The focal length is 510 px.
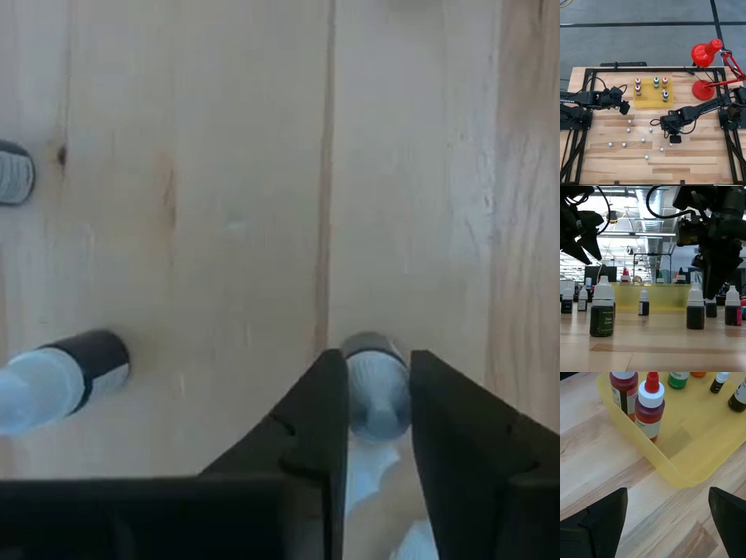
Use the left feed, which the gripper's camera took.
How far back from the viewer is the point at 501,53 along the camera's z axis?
0.126 metres

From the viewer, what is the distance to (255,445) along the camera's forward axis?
0.216ft

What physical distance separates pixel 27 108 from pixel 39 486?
0.140m

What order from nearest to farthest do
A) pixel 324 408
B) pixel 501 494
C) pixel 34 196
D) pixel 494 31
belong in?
pixel 501 494, pixel 324 408, pixel 494 31, pixel 34 196

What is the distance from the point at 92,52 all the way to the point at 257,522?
0.476ft

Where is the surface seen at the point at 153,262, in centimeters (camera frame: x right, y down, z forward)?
(-3.5, -0.5, 14.6)

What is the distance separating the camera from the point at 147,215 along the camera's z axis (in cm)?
14.6

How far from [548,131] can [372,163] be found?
47 millimetres

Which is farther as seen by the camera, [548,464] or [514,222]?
[514,222]

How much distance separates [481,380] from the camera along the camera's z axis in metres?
0.133

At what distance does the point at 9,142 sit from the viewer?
147 millimetres

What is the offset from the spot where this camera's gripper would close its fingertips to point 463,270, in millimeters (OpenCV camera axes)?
(28, -22, 24)

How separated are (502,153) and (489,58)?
0.025m

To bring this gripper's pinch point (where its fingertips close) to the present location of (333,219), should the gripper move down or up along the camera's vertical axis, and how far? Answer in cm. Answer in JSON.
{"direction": "up", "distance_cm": 3.5}

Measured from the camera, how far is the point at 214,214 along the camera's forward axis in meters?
0.142

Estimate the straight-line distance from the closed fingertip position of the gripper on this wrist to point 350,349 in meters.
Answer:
0.030

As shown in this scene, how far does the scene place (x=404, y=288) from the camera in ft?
0.442

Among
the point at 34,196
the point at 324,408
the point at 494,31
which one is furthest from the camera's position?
the point at 34,196

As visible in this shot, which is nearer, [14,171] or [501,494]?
[501,494]

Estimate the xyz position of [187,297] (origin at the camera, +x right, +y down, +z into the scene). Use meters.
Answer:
(-0.026, 0.005, 0.145)

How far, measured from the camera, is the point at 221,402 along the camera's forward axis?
145 mm

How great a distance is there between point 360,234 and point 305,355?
0.121ft

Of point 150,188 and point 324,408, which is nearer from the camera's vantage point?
point 324,408

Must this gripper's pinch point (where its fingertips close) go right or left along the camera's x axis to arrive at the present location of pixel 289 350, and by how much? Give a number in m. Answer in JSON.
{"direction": "left", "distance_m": 0.018}

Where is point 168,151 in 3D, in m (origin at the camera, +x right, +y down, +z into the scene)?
(-0.030, -0.036, 0.143)

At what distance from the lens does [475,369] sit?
13.3 cm

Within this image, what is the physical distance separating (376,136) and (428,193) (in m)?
0.021
